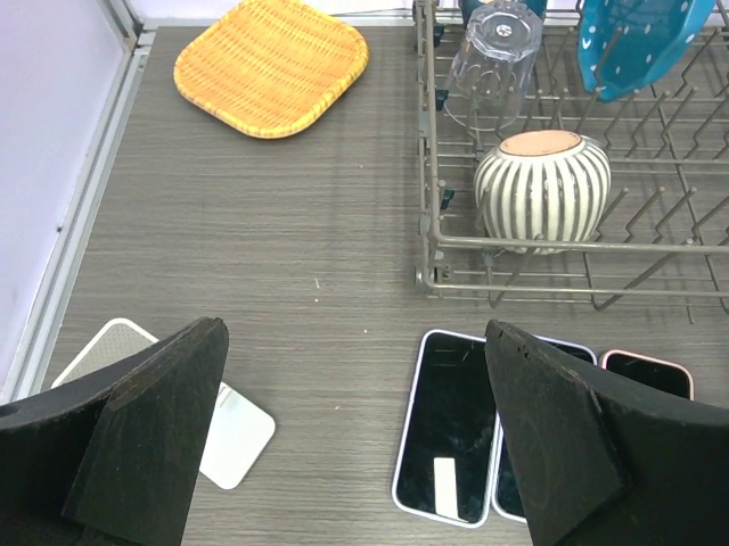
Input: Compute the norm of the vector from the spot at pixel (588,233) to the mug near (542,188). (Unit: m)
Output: 0.058 m
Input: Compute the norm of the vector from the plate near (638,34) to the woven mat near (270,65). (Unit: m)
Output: 0.396 m
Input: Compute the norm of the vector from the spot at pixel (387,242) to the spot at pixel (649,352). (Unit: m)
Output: 0.258 m
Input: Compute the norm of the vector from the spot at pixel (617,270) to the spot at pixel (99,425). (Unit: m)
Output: 0.457 m
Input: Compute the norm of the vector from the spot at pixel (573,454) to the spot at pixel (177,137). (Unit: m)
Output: 0.530 m
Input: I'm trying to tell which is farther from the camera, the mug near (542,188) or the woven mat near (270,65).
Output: the woven mat
